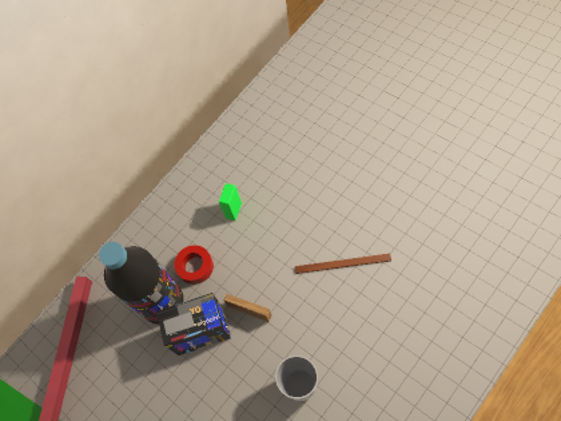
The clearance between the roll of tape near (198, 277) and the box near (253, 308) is 51 mm.
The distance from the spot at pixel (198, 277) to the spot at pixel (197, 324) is 101 mm.
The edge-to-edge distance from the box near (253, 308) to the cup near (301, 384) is 73 mm.
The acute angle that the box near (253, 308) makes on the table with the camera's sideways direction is 21°.
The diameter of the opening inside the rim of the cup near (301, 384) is 49 mm.
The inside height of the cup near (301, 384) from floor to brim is 68 mm.
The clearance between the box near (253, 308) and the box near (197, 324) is 7 mm.
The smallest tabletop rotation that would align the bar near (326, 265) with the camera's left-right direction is 7°.
